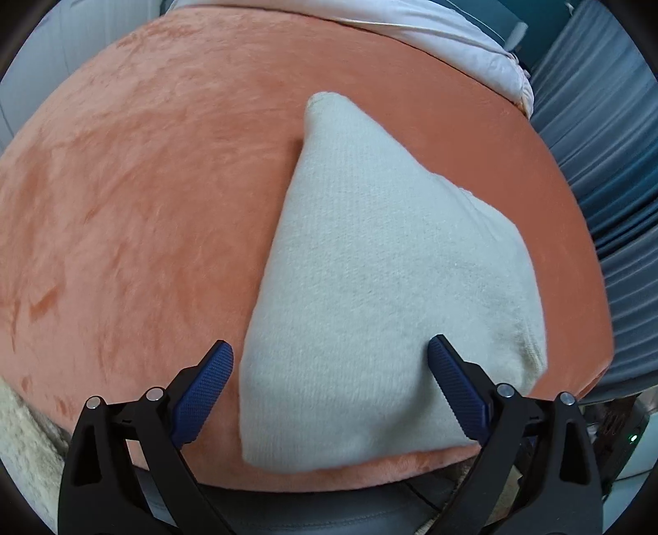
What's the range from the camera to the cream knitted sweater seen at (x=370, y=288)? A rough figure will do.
11 cm
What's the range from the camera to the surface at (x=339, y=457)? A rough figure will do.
10 cm
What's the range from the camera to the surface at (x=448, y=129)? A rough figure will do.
37 cm
